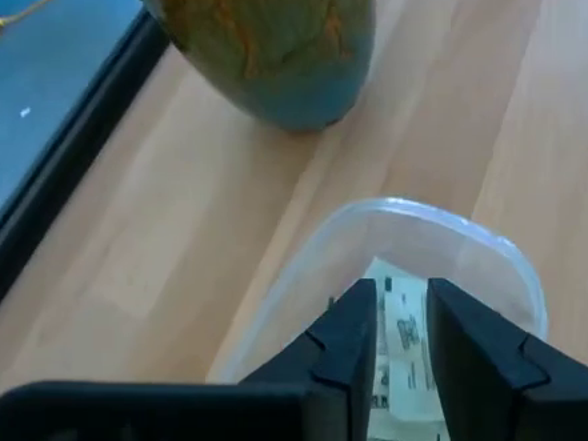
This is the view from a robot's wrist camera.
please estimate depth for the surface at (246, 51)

18.0 centimeters.

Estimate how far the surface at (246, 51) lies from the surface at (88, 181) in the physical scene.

Just about 16.3 centimeters.

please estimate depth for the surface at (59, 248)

About 27.5 centimeters from the camera.

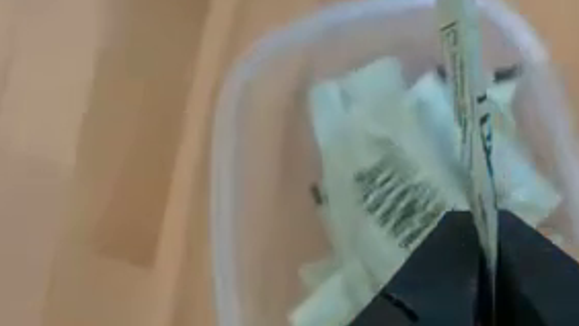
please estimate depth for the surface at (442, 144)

17.4 centimeters.

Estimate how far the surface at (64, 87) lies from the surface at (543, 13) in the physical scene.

Just about 18.8 centimeters.

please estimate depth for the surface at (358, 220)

About 18.4 centimeters from the camera.

